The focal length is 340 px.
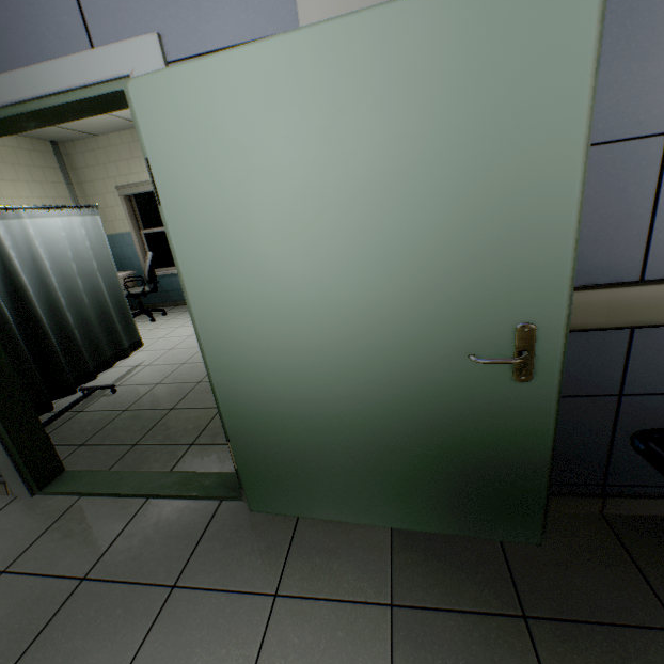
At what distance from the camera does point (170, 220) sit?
4.47 ft

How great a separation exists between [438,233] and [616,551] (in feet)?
5.19

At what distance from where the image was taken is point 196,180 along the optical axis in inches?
50.2

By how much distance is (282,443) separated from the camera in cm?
165

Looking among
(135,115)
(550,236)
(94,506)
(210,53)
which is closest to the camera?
(550,236)

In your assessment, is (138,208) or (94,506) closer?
(94,506)

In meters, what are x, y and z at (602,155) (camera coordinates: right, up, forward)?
(0.91, 0.59, 1.15)

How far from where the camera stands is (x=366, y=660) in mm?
1232

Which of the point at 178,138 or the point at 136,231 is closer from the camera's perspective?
the point at 178,138

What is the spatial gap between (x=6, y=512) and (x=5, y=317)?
4.87 ft

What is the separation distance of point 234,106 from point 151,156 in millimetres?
388

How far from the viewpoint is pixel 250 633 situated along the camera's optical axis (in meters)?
1.36

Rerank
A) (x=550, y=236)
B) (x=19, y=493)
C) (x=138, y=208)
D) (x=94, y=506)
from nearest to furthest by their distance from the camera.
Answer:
(x=550, y=236) < (x=94, y=506) < (x=19, y=493) < (x=138, y=208)

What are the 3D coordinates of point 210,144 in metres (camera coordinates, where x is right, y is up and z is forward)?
(-0.43, 0.66, 1.21)

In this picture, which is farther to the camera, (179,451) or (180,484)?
(179,451)

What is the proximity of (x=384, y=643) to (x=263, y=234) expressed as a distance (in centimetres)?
160

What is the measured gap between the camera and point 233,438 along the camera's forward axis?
1.72 meters

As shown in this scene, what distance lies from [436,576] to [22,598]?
1947 mm

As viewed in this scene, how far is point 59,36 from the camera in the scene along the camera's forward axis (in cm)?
128

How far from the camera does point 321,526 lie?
1.78 m

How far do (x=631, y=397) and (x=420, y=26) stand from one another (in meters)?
1.59

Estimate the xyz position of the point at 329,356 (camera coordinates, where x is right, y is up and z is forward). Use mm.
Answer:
(-11, -100, 1411)

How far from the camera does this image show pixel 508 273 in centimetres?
113
